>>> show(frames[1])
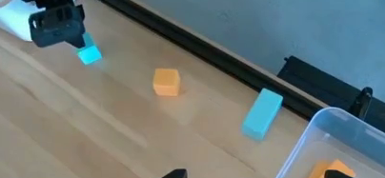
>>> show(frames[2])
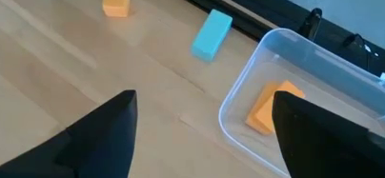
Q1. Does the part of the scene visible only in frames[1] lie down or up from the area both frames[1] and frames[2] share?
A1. up

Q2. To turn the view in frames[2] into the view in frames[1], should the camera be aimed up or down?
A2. up

